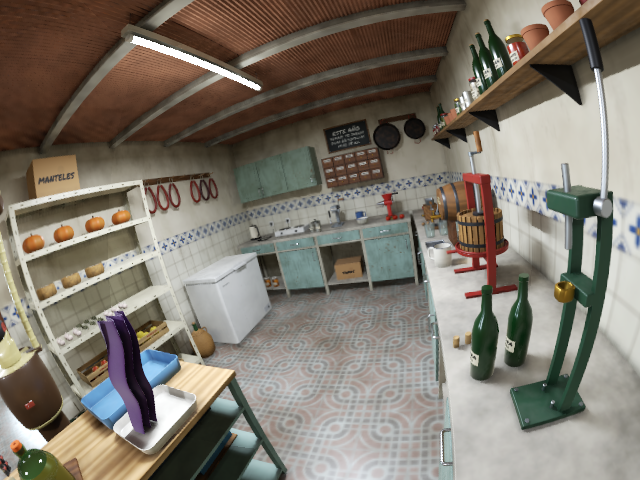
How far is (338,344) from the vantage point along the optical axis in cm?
249.0

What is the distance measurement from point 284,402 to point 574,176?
7.355 ft

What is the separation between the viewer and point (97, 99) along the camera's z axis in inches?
48.46

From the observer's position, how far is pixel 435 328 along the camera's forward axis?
4.668 ft

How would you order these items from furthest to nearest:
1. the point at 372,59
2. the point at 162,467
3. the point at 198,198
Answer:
the point at 198,198 → the point at 372,59 → the point at 162,467

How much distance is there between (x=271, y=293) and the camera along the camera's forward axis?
4253 millimetres

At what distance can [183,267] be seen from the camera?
9.588ft

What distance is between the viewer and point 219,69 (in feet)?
4.351

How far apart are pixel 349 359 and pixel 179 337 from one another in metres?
1.908

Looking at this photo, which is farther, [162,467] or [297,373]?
[297,373]

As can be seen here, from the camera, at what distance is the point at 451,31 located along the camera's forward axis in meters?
1.443

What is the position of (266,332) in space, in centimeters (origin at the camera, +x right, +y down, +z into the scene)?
(-63.0, 108.9, 301.4)

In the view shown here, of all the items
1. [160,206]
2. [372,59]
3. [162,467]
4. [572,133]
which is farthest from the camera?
[160,206]

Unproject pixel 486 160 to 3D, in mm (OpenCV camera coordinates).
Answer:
(1226, -585, 1671)

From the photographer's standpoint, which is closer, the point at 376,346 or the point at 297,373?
the point at 297,373

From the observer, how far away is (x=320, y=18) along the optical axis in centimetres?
122.6

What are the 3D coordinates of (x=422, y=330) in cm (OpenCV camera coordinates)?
(97.7, 86.3, 235.3)

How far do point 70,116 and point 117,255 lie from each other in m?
1.395

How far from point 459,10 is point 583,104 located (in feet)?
3.703

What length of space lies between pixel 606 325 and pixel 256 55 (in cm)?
221.1

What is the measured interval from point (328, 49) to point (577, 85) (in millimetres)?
1683

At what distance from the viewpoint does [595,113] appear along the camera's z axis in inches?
17.26

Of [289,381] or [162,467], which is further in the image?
[289,381]
